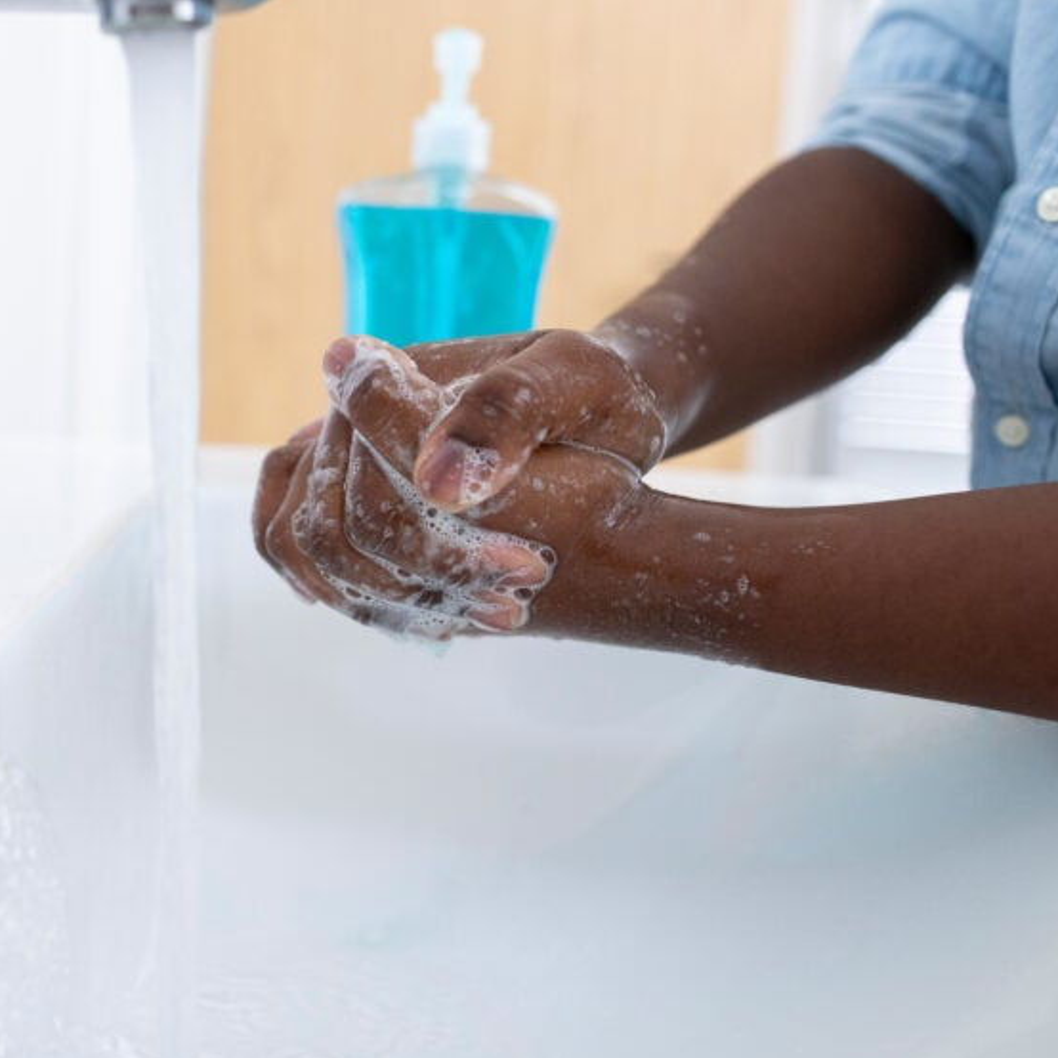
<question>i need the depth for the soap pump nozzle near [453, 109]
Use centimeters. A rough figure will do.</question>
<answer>~80 cm</answer>
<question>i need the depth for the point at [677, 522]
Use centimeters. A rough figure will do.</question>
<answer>~49 cm</answer>
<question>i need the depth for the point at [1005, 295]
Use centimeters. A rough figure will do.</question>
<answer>~58 cm</answer>
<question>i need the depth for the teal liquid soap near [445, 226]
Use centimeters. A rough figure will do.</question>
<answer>~79 cm</answer>
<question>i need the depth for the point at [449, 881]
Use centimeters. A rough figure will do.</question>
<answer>~58 cm</answer>
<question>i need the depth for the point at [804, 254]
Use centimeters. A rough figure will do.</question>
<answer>~63 cm</answer>
